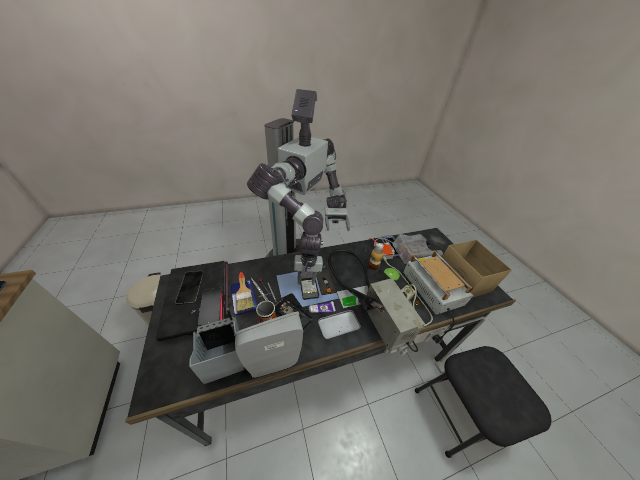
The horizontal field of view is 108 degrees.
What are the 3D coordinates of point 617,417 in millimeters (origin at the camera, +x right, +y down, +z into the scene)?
(1799, 1074, 1406)

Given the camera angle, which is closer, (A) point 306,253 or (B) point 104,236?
(A) point 306,253

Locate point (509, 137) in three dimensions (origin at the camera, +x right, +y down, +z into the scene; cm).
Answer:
(187.3, -101.3, 229.9)

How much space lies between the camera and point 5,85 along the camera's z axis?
1741mm

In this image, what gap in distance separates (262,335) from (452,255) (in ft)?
3.033

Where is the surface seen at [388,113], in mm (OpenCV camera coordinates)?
(819, -1512, 2780)

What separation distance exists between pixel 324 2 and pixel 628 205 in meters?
2.800

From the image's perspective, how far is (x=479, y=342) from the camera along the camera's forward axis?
5.592 feet

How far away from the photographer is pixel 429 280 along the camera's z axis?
1018 millimetres

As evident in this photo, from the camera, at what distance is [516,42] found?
6.962ft

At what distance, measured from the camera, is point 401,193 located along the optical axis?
326.9 cm

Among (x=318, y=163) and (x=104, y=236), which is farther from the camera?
(x=104, y=236)

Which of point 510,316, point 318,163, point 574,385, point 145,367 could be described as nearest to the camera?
point 145,367

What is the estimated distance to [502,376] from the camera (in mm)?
1098

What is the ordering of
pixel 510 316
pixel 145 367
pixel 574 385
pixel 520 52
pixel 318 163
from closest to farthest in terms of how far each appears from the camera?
pixel 145 367 < pixel 318 163 < pixel 574 385 < pixel 510 316 < pixel 520 52

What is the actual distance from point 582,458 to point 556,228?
165.4cm

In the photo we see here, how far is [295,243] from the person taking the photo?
1906 millimetres

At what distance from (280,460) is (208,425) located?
426mm

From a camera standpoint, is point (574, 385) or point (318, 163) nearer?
point (318, 163)

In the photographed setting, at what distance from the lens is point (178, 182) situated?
2.569 metres

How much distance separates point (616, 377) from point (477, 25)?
329.9cm

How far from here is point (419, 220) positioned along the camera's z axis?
2808 millimetres

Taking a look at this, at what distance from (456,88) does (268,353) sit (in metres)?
3.467
